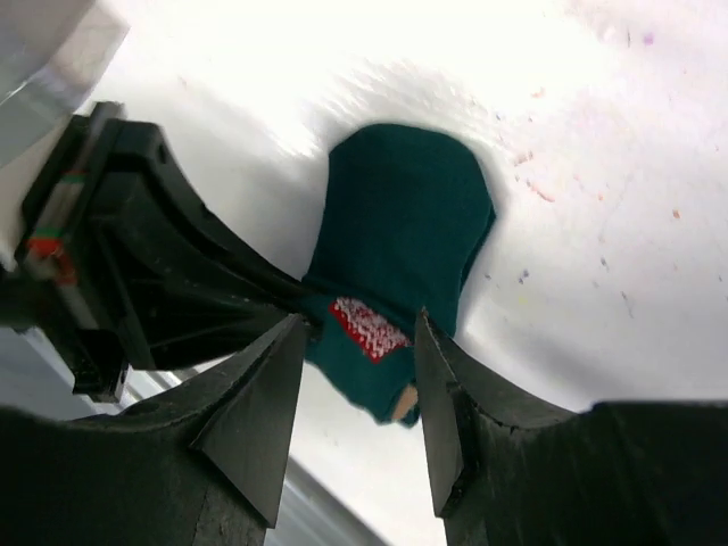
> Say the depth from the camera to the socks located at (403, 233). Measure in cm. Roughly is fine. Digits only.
21
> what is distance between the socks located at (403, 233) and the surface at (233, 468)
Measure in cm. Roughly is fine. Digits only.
15
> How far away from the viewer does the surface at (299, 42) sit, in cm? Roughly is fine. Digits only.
23
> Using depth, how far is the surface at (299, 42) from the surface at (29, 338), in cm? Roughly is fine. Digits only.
35
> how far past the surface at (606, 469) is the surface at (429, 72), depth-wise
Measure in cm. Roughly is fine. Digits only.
17
